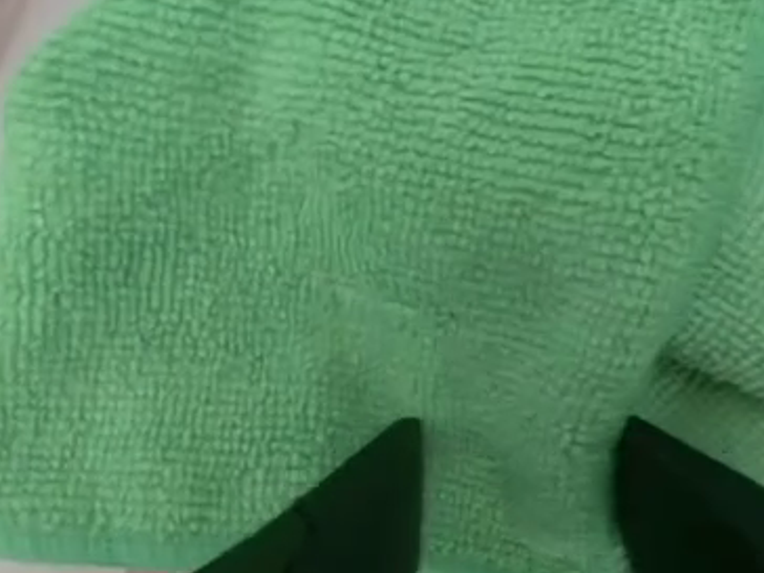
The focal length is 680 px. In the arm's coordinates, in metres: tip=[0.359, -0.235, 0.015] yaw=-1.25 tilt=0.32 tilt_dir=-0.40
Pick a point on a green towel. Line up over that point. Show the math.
Green towel: pixel (504, 370)
Spot straight below the gripper: (521, 451)
Offset right in the image ≈ -0.007 m
Offset up in the image ≈ 0.015 m
Image right, in the arm's axes = (cos(yaw), sin(yaw)) = (cos(-1.25), sin(-1.25)) = (0.315, -0.949)
Image up, in the arm's axes = (-sin(yaw), cos(yaw)) = (0.949, 0.315)
Move = offset right * image right + offset up * image up = -0.007 * (0.315, -0.949) + 0.015 * (0.949, 0.315) = (0.012, 0.011) m
Target = tip + move = (0.359, -0.235) + (0.012, 0.011) = (0.371, -0.224) m
Length of the move = sqrt(0.012^2 + 0.011^2) = 0.016 m
Lined up to begin with (within 0.02 m)? 0.016 < 0.02, so yes
